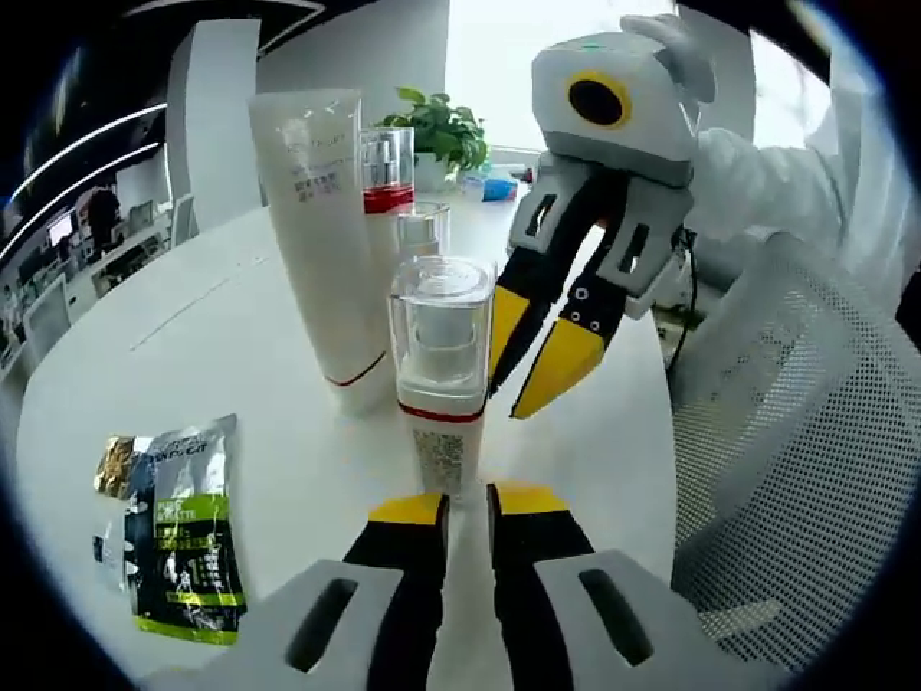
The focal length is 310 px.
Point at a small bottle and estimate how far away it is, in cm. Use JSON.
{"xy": [442, 294], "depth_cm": 6.9}
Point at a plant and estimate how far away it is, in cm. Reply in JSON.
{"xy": [449, 133], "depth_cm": 72.8}
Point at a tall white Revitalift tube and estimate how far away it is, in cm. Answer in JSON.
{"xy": [305, 130], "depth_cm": 8.8}
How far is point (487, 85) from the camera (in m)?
1.67
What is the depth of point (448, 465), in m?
0.10
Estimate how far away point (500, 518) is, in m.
0.08
